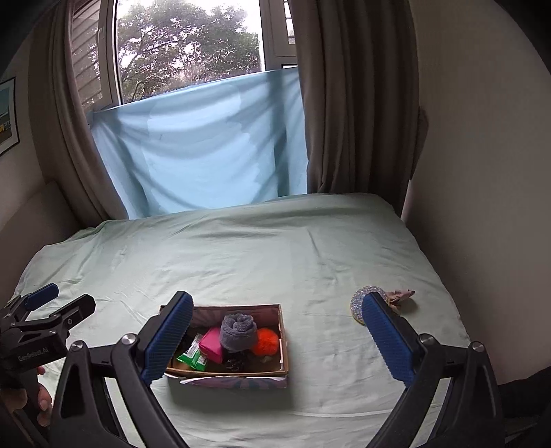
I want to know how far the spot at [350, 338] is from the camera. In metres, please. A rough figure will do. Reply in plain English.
0.45m from the camera.

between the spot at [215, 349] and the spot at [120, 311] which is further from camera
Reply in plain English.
The spot at [120, 311] is deeper.

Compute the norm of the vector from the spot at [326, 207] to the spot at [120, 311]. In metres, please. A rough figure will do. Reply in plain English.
It comes to 0.85m.

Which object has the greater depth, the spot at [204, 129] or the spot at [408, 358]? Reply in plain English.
The spot at [204, 129] is further away.

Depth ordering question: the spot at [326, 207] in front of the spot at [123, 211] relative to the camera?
yes

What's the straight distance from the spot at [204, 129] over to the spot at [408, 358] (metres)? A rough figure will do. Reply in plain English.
Roughly 1.08m in a straight line.

